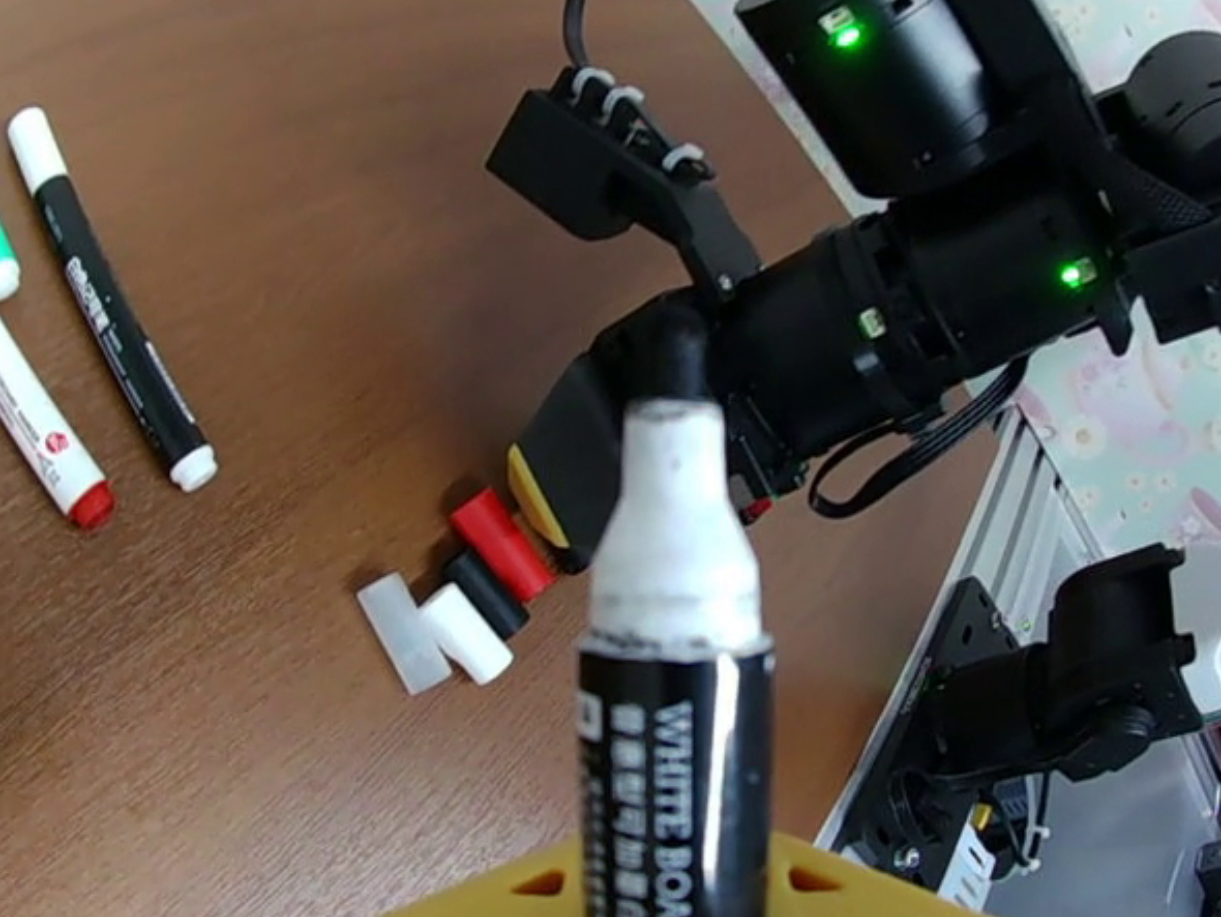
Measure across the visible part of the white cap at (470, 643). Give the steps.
Real size ~ 3.2 cm
Opposite edges: (433, 597), (497, 676)
Apparent size = sqrt((497 - 433)**2 + (676 - 597)**2) = 102 px
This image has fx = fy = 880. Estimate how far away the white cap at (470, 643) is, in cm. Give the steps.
Distance from the camera = focal length * real size / apparent size = 880 * 3.2 / 102 = 27.6 cm
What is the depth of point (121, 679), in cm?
19.1
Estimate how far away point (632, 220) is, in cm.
26.2
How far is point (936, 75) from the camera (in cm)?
18.1
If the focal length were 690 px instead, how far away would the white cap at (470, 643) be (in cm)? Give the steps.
Distance from the camera = focal length * real size / apparent size = 690 * 3.2 / 102 = 21.6 cm
